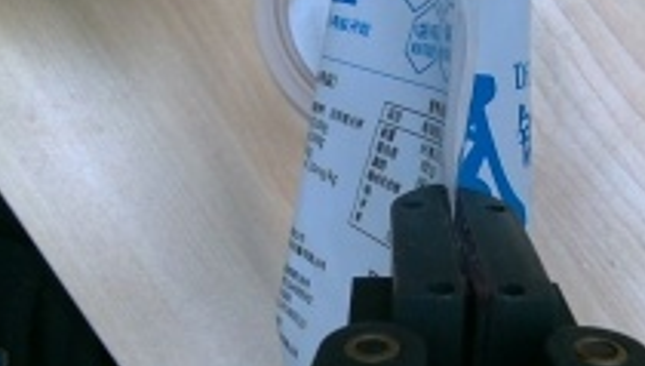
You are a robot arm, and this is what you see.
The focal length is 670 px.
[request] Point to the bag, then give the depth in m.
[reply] (419, 50), 0.14 m
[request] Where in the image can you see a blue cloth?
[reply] not in this picture
